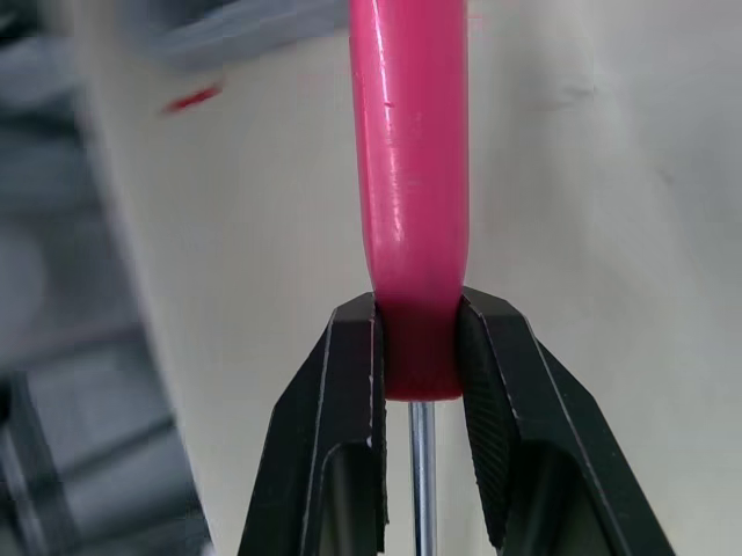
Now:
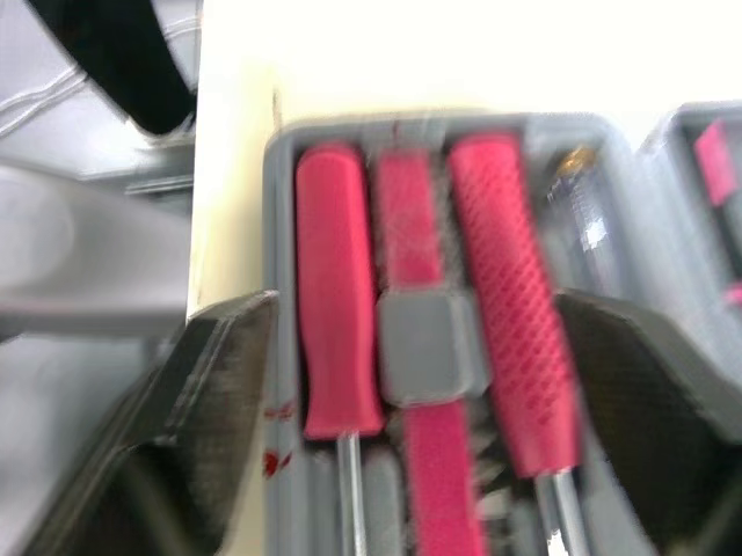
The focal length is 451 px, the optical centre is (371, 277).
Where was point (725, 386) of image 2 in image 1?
on the gripper
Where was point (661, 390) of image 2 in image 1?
on the gripper
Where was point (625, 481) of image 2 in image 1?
on the gripper
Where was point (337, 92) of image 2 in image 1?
out of view
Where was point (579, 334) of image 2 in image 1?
on the gripper
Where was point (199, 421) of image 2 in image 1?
on the gripper
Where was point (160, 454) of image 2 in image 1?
on the gripper
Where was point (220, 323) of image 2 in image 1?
on the gripper
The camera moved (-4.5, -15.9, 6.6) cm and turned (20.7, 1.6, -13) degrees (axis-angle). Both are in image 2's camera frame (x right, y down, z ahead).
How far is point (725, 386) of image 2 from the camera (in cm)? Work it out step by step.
In image 1: it moves with the camera, so can't triangulate
Depth by eye ≈ 5.8 cm
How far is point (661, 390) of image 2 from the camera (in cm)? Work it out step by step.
In image 1: it moves with the camera, so can't triangulate
Depth by eye ≈ 6.4 cm
